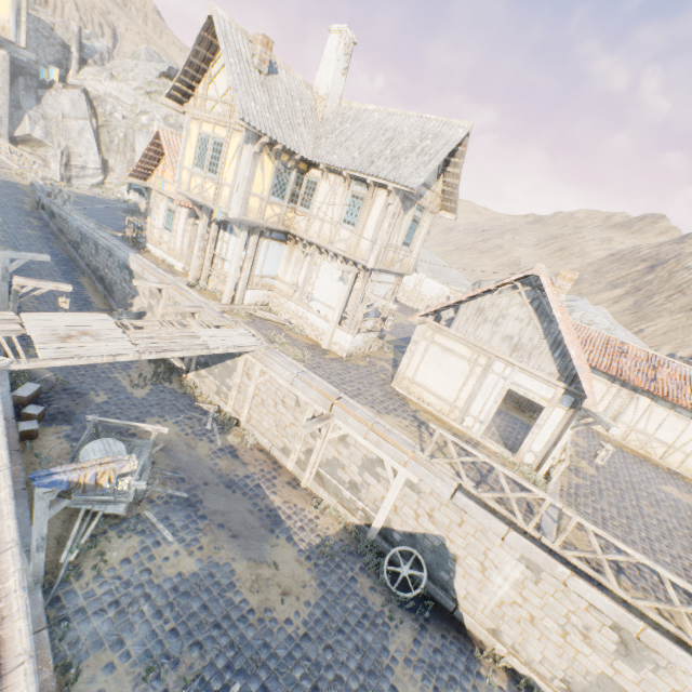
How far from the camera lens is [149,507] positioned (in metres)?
9.32

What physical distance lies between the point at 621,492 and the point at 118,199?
39.8 metres

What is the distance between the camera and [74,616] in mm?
6754

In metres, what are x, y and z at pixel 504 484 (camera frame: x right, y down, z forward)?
(3.94, 3.45, 8.60)

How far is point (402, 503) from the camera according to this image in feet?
33.1

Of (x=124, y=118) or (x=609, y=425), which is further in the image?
(x=124, y=118)

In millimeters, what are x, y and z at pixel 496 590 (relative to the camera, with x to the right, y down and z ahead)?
(3852, 6254, 8836)

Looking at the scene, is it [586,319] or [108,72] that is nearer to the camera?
[586,319]

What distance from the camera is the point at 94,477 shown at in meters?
6.34

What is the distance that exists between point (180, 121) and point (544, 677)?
58148 mm

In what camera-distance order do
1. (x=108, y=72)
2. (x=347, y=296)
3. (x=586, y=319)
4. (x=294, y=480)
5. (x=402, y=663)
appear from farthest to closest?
(x=108, y=72) → (x=586, y=319) → (x=347, y=296) → (x=294, y=480) → (x=402, y=663)

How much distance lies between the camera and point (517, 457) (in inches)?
454

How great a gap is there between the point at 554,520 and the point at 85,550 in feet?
38.0

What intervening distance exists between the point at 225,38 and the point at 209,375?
472 inches

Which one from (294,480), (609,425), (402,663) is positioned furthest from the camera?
(294,480)

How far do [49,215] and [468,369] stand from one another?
27438 mm

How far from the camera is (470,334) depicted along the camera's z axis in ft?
39.2

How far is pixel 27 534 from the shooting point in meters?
7.41

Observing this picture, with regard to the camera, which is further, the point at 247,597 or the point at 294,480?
the point at 294,480

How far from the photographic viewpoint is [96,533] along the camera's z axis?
26.9 ft

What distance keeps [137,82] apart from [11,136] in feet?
50.3

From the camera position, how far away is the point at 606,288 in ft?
199

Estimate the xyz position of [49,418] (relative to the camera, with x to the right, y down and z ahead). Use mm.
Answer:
(-9295, 2286, 10836)
